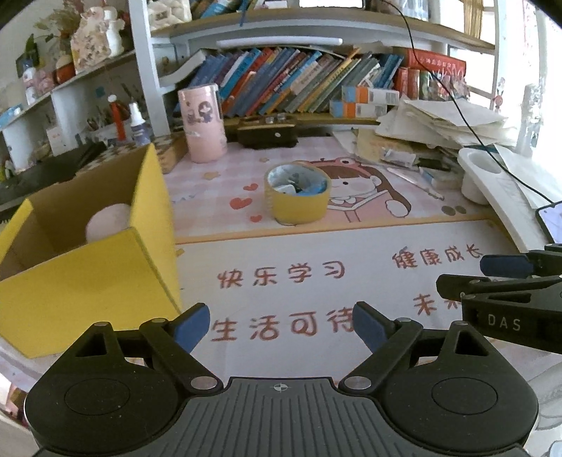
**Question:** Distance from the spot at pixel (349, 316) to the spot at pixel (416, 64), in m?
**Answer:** around 0.729 m

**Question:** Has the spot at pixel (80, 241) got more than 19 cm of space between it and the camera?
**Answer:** yes

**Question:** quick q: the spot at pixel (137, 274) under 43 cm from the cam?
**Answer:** yes

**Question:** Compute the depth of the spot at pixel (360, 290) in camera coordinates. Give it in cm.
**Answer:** around 25.7 cm

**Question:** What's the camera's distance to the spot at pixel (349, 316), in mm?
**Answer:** around 235 mm

